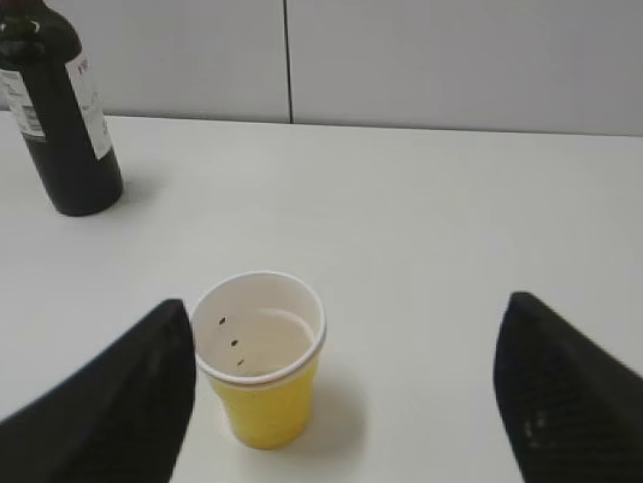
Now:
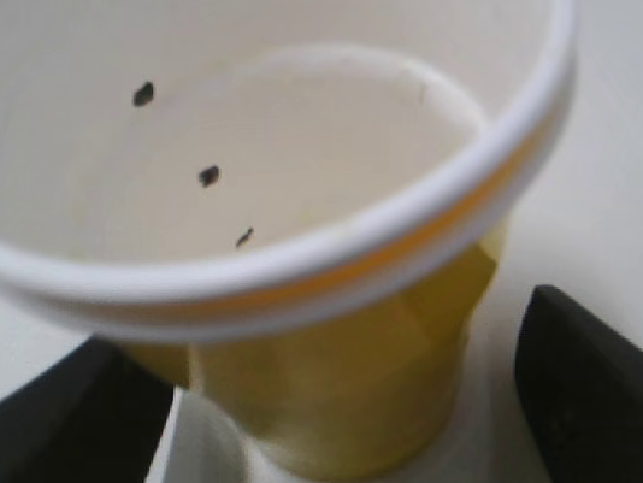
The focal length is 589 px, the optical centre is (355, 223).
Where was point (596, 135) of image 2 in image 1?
[378, 334]
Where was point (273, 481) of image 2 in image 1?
[242, 443]
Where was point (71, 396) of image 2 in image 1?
on the gripper
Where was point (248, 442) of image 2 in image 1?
[235, 431]
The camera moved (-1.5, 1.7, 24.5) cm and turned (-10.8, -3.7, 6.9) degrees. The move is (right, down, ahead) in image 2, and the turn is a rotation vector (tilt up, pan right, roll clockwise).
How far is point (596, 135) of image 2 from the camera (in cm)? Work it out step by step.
Same point in image 1: (378, 334)
Lens distortion: small
Corrected for the turn = (378, 334) rotated by (10.8, 3.7, -6.9) degrees = (422, 216)
Disparity in x = 422 - 596 = -174 px
Pixels from centre = 422 - 355 = 67 px
Depth = (focal length * move right - pixels from centre * move ahead) / disparity = (589 * (-1.5) - 67 * 24.5) / (-174) = (-883.5 - 1641.5) / (-174) = -2525 / (-174) = 14.5 cm
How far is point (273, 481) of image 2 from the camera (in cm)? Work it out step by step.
Same point in image 1: (242, 443)
Lens distortion: small
Corrected for the turn = (242, 443) rotated by (10.8, 3.7, -6.9) degrees = (305, 331)
Disparity in y = 331 - 481 = -150 px
Pixels from centre = 331 - 223 = 108 px
Depth = (focal length * move down - pixels from centre * move ahead) / disparity = (589 * 1.7 - 108 * 24.5) / (-150) = (1001.3 - 2646) / (-150) = -1644.7 / (-150) = 11.0 cm
